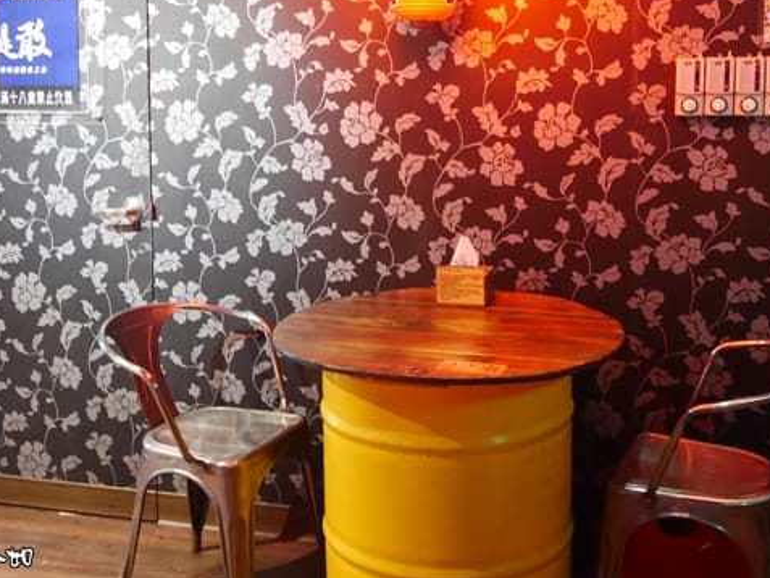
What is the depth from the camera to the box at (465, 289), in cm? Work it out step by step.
Opposite edges: (435, 286), (489, 286)
Actual size across the line of sight: about 14.0 cm
Size in pixels = 489 - 435 = 54 px
Focal length: about 1020 px
Distance from the camera = focal length * actual size / size in pixels = 1020 * 14.0 / 54 = 264.4 cm
